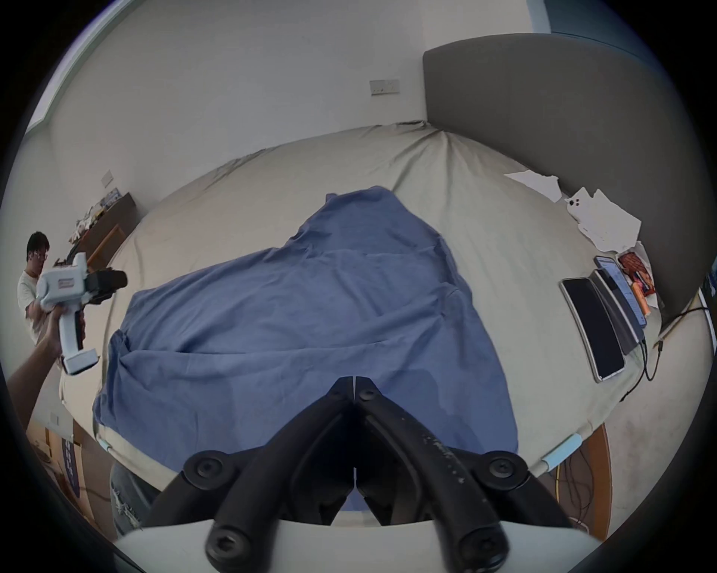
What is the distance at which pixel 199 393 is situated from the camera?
0.19 metres

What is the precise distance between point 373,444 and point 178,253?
59.6cm

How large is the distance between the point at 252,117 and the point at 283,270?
1251 millimetres

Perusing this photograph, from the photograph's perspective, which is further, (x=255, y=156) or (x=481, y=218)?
(x=255, y=156)

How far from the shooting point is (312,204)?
1.393 feet

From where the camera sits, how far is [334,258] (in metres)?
0.30

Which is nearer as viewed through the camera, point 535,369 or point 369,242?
point 535,369

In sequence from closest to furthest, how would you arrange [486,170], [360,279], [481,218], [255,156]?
[360,279], [481,218], [486,170], [255,156]

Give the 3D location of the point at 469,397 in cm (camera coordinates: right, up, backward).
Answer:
(10.1, -10.2, -16.1)

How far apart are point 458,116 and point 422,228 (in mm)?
899

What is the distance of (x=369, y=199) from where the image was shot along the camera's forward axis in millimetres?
385

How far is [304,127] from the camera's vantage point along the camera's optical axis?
1.01 metres

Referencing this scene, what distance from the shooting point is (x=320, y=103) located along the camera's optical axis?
0.91 meters

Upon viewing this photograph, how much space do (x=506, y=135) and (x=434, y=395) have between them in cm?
85.0

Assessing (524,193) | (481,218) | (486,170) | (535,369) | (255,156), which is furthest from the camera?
(255,156)

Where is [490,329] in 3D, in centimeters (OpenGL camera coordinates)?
(14.6, -4.7, -20.2)

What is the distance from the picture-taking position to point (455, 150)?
0.60 m

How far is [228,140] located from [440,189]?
132.5 cm

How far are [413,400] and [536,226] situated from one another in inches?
15.11

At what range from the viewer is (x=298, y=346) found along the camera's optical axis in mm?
218

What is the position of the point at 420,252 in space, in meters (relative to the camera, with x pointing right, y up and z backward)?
(0.087, 0.049, -0.286)

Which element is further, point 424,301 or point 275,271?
point 275,271

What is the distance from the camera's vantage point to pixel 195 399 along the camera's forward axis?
7.12 inches
